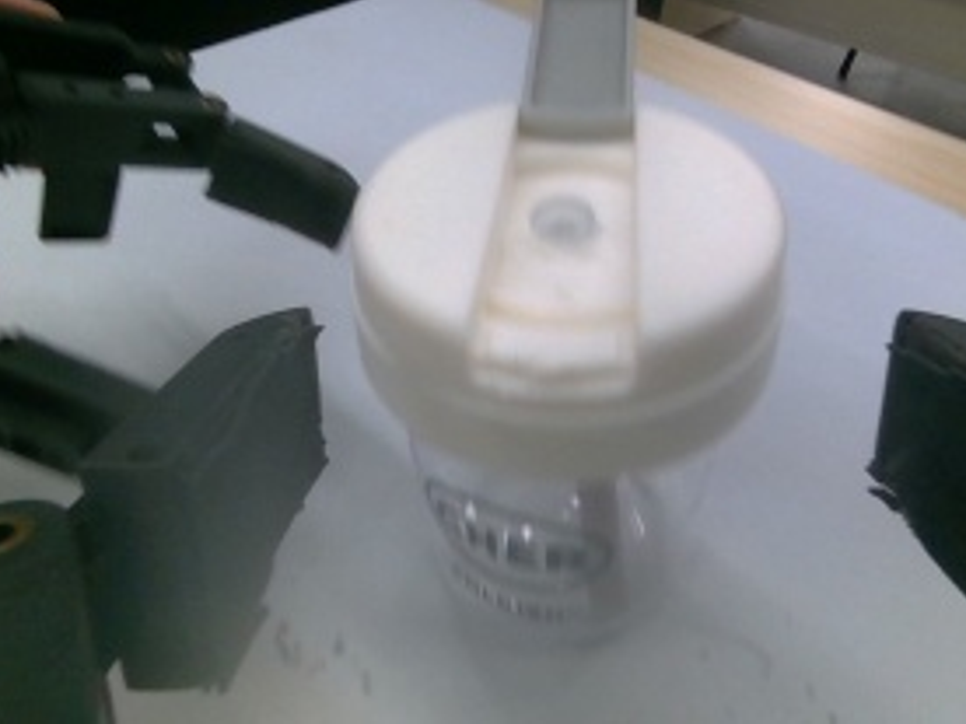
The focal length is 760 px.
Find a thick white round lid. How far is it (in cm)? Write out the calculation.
Pixel: (565, 264)
Edges: (358, 292), (778, 292)
Size in the image = 778 - 358 = 420 px
True size: about 7.0 cm
Distance = focal length * true size / size in the image = 760 * 7.0 / 420 = 12.7 cm
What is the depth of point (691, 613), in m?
0.198
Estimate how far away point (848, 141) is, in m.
0.415
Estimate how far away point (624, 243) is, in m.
0.127
